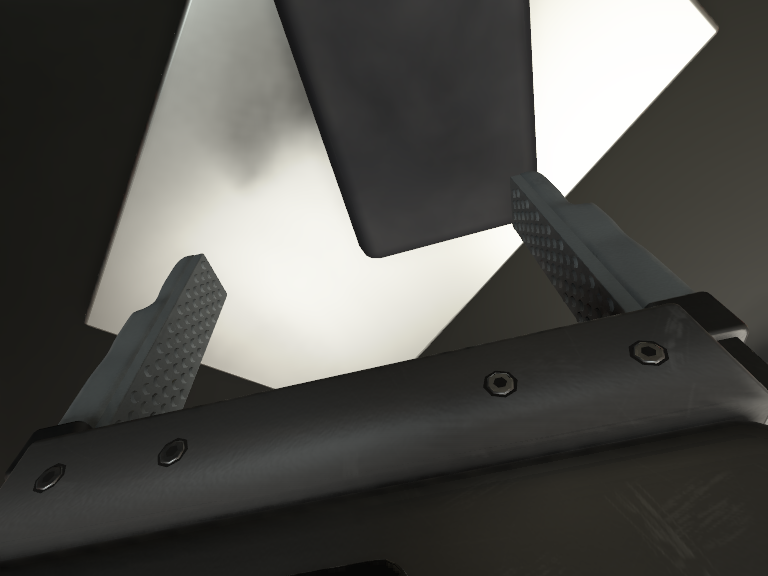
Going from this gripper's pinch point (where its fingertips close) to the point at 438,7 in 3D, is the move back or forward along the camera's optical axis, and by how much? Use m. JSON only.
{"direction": "back", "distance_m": 0.022}

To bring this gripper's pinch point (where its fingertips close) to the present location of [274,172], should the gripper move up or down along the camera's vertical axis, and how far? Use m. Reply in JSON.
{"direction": "up", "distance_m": 0.034}

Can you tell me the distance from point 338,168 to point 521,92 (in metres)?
0.07

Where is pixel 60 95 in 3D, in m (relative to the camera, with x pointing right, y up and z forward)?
(-0.136, 0.081, 0.175)

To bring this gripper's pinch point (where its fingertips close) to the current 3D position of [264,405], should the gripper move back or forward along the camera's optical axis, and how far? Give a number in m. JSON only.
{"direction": "back", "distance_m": 0.085}

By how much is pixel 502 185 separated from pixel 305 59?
86mm

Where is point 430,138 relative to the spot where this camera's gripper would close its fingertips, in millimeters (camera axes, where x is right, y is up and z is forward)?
(26, 37, 1)

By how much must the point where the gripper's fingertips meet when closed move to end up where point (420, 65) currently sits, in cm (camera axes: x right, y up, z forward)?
(2.1, 5.6, -1.3)

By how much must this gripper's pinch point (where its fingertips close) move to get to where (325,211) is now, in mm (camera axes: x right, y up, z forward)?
(-19, 19, 47)

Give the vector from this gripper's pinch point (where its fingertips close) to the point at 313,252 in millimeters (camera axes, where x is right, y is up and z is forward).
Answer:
(-27, 0, 60)

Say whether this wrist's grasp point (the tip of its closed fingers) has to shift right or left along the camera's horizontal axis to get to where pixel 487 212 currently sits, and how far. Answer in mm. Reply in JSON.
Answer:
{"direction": "right", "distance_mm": 52}

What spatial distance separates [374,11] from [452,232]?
85 mm

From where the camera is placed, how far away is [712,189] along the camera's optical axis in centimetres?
22.2

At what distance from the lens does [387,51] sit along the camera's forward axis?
0.14m

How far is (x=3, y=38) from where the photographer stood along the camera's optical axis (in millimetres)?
162

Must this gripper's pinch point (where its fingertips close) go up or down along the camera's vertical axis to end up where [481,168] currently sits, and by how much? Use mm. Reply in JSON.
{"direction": "up", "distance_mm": 28}

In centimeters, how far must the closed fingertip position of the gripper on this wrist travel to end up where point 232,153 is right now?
7.5

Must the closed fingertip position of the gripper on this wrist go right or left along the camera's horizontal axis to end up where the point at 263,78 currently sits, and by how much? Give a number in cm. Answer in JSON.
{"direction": "left", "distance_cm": 3.9}

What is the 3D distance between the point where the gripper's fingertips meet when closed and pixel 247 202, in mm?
72

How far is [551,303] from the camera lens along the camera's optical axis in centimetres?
26.1
